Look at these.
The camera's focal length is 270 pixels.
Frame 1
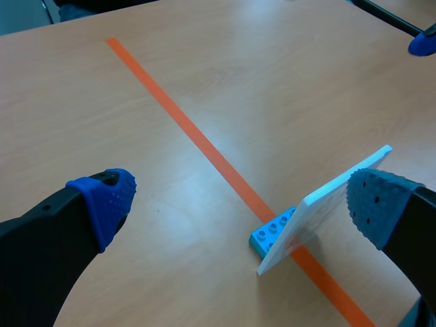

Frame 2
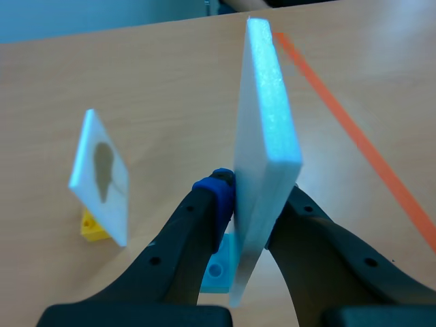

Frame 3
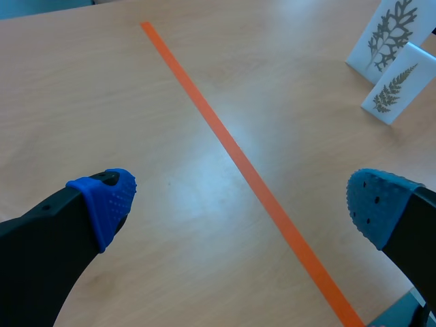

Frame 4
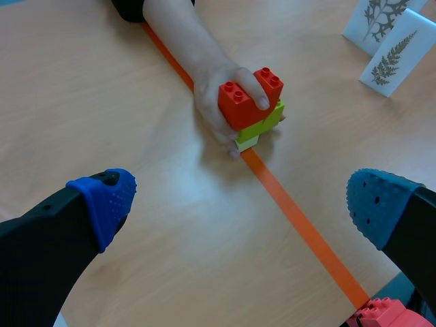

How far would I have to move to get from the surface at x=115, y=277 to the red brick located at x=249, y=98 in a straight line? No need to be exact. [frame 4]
~230 mm

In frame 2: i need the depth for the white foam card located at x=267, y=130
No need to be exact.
It's roughly 61 mm from the lens.

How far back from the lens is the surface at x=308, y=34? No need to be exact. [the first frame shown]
I'd estimate 576 mm.

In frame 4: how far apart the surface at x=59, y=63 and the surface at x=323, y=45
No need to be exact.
That's roughly 446 mm.

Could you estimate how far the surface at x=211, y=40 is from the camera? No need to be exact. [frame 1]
525 mm or so.

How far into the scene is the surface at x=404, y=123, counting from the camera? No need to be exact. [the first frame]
439 mm.

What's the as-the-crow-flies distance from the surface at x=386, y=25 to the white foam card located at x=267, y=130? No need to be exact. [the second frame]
It comes to 610 mm.

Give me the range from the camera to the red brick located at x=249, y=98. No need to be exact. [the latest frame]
Roughly 279 mm from the viewpoint.

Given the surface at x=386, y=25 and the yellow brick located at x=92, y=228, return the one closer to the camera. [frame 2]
The yellow brick located at x=92, y=228 is closer.

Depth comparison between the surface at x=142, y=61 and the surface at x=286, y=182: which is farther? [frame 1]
The farther one is the surface at x=142, y=61.

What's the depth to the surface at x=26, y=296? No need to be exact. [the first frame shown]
The depth is 63 mm.

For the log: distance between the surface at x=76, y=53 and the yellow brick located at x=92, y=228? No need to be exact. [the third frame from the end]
That's roughly 353 mm.

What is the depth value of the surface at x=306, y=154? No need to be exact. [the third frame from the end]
Maybe 325 mm.

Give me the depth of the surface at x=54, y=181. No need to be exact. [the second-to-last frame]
The camera is 327 mm from the surface at x=54, y=181.

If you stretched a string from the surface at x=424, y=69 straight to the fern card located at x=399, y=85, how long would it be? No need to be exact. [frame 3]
Around 36 mm, point to point.

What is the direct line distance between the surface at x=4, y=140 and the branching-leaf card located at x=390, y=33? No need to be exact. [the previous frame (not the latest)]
I get 598 mm.

